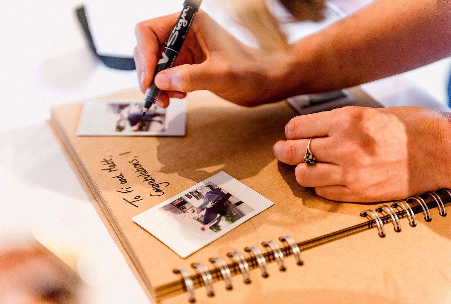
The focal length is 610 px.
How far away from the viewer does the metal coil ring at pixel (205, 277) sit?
About 0.419 meters
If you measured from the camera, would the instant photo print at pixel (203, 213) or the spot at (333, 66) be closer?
The instant photo print at pixel (203, 213)
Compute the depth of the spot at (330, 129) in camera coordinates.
About 0.486 meters
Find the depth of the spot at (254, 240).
About 0.444 meters
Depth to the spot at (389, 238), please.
About 0.455 meters
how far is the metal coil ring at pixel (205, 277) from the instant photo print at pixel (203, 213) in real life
About 0.060 meters
